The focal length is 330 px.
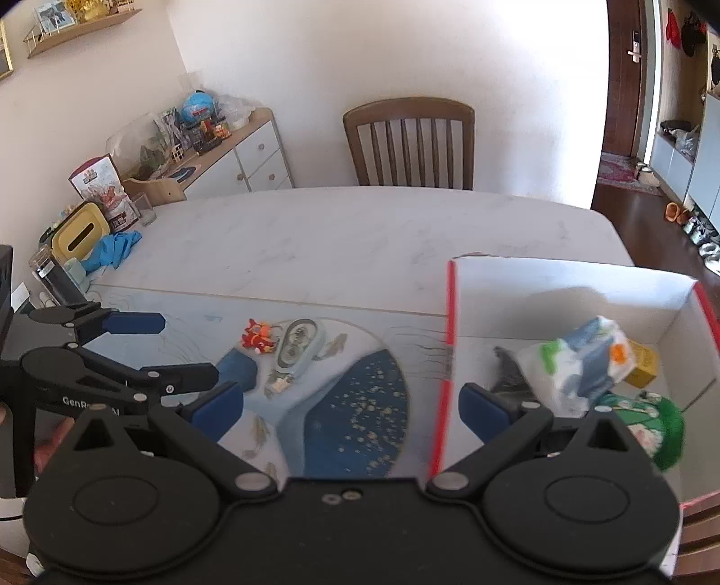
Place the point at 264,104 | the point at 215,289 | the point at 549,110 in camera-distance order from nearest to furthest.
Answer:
the point at 215,289 < the point at 549,110 < the point at 264,104

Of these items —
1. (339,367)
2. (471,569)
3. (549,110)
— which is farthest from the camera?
(549,110)

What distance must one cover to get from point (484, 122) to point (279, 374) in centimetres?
113.7

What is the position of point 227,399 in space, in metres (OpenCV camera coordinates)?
(-0.044, 0.032, 0.108)

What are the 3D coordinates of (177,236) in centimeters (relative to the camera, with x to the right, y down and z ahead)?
(-39.6, -15.9, 66.5)

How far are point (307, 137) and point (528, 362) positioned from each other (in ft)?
4.222

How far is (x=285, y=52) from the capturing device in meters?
0.972

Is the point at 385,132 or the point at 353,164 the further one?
the point at 353,164

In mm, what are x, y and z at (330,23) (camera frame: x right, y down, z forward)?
(-82, -993, 856)

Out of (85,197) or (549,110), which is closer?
(85,197)

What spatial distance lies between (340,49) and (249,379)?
1.150 m

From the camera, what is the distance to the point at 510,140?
1031 millimetres

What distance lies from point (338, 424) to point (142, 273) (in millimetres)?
536

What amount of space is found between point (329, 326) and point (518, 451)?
1.142ft

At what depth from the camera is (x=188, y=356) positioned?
1.361ft

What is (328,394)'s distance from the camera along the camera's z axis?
1.124 feet

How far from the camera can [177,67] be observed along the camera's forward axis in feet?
3.308

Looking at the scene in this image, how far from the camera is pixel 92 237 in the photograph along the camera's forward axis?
683mm

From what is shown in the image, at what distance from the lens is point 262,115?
45.70 inches

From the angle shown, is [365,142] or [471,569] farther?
[365,142]

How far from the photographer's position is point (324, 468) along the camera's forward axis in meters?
0.289

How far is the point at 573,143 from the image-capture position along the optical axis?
942mm

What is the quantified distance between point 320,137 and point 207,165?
52.2 centimetres
